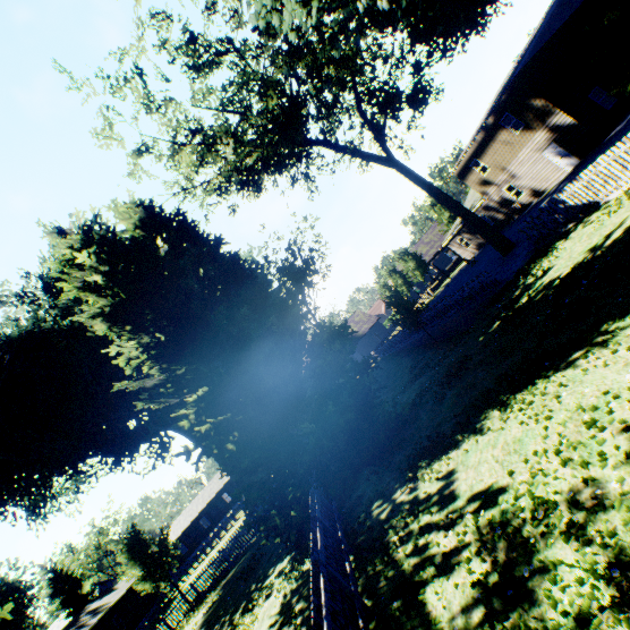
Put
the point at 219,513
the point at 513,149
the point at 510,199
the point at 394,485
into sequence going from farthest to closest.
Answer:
the point at 219,513 → the point at 510,199 → the point at 513,149 → the point at 394,485

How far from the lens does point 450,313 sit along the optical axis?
868 inches

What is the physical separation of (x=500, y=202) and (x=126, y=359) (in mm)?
33277

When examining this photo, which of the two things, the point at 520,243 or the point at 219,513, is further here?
the point at 219,513

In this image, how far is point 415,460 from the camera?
9706 mm

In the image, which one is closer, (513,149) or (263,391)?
(263,391)

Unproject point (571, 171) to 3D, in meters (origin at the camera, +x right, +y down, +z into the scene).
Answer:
(17.39, -9.66, 25.85)

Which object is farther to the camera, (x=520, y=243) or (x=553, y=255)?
(x=520, y=243)

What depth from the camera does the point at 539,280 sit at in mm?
12704

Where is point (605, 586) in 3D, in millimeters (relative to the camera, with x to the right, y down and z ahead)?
(2708, 2544, 3381)

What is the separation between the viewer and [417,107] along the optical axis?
1008 inches

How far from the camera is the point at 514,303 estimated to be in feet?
43.0

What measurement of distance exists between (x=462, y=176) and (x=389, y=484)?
31911 millimetres

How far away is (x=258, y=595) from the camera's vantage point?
1232cm

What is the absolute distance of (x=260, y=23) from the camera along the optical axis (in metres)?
13.8

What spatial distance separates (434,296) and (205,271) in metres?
36.1

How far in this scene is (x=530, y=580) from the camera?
160 inches

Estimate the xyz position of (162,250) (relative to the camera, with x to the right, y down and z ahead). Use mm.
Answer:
(-6667, -2747, 15691)

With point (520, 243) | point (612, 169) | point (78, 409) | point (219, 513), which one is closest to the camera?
point (612, 169)

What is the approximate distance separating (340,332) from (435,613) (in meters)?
23.3

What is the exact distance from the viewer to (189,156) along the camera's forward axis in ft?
90.4

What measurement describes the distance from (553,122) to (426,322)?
15.5 meters

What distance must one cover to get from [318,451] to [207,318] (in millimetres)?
6211
